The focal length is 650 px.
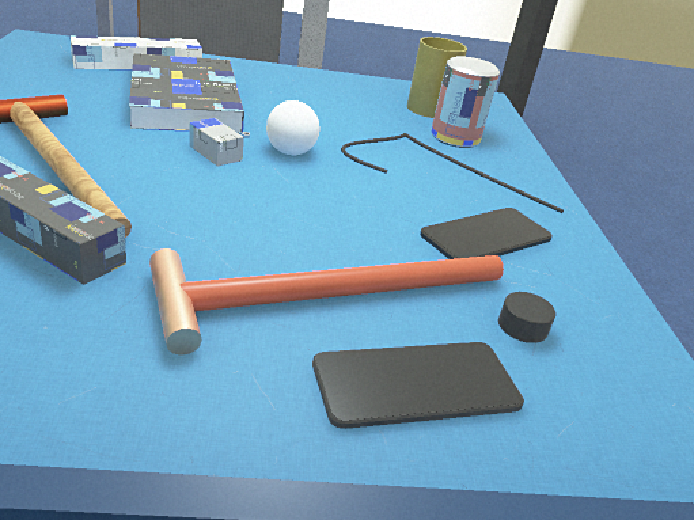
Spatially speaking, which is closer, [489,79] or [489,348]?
[489,348]

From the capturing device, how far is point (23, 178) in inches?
23.78

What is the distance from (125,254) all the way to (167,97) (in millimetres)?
342

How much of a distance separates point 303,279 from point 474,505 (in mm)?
317

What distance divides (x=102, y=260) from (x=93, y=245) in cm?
2.1

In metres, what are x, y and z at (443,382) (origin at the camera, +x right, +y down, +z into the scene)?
(0.075, 0.096, 0.506)

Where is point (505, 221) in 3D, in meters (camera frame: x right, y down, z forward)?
(0.182, -0.043, 0.747)

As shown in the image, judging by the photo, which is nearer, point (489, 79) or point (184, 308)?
point (184, 308)

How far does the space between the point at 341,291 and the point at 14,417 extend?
27.4cm

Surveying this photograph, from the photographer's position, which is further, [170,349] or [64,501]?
[170,349]

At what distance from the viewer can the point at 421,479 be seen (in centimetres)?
43.5

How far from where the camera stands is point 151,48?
3.264ft

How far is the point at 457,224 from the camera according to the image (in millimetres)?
724

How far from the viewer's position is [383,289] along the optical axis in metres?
0.597

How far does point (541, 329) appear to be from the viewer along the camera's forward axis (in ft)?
1.868

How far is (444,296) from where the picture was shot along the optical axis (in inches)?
24.35

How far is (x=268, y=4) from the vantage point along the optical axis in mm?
2481
